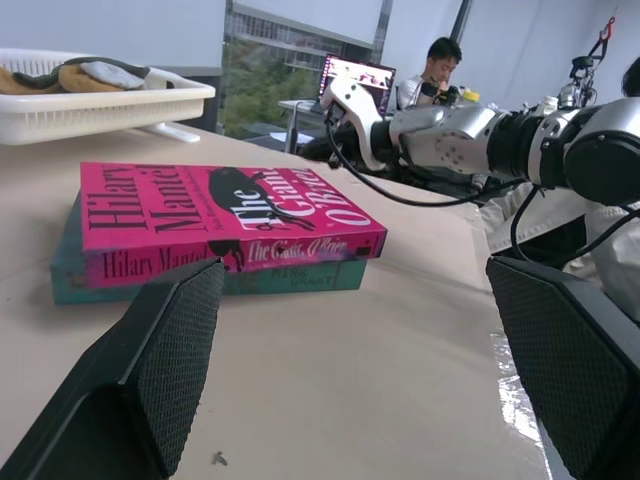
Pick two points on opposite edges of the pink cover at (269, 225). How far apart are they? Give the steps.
Actual span: about 22.0 cm
Opposite edges: (83, 225), (379, 225)
Apparent span = 379 - 83 = 296 px
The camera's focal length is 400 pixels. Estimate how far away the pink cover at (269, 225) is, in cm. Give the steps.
Distance from the camera = focal length * actual span / apparent span = 400 * 22.0 / 296 = 29.7 cm
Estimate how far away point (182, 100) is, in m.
0.565
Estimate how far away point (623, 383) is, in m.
0.059
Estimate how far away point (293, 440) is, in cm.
21.2
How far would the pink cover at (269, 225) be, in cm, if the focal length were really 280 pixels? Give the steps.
Distance from the camera = focal length * actual span / apparent span = 280 * 22.0 / 296 = 20.8 cm
